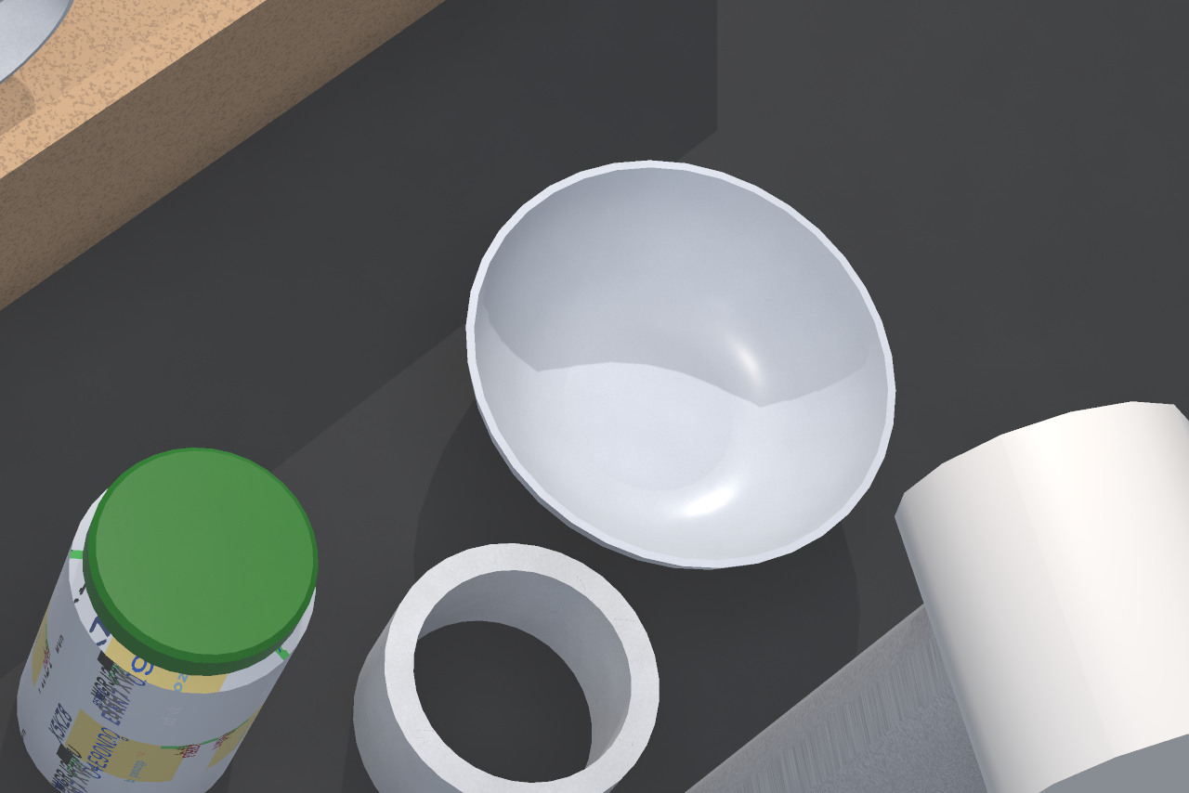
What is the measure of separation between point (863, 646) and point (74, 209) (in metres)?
0.325

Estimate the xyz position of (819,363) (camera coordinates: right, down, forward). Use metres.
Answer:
(0.083, -0.012, 1.253)

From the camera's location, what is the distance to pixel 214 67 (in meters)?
1.152

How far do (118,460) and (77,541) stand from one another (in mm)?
157

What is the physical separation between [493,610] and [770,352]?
0.156 meters

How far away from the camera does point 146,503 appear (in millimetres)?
1017

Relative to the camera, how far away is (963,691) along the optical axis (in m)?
0.779

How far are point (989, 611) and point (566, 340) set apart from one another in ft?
1.631

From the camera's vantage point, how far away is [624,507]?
122.4cm

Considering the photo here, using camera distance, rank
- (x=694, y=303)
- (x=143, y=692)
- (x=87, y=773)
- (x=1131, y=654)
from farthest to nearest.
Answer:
(x=694, y=303) > (x=87, y=773) > (x=143, y=692) > (x=1131, y=654)

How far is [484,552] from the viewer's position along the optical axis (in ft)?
3.782

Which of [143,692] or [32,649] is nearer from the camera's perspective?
[143,692]

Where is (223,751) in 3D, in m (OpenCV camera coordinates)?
(-0.120, 0.114, 1.089)

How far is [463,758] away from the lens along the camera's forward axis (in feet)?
3.841

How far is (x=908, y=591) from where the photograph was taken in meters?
1.248

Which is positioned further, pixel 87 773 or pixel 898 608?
pixel 898 608

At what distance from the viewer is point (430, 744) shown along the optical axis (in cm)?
111.7

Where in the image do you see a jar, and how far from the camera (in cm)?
(167, 626), 100.3 cm
